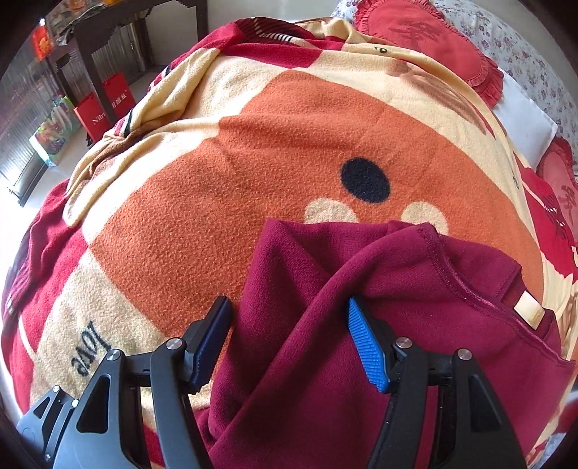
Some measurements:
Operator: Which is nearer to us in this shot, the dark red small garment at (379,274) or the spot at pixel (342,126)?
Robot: The dark red small garment at (379,274).
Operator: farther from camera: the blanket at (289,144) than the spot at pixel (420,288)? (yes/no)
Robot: Yes.
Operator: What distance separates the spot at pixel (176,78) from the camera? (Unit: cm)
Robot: 15.9 centimeters.
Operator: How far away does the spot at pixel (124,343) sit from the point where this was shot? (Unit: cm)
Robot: 10.3 centimeters.
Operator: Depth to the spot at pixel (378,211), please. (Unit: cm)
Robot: 13.5 centimeters.
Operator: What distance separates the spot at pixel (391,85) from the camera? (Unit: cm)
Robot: 16.3 centimeters.
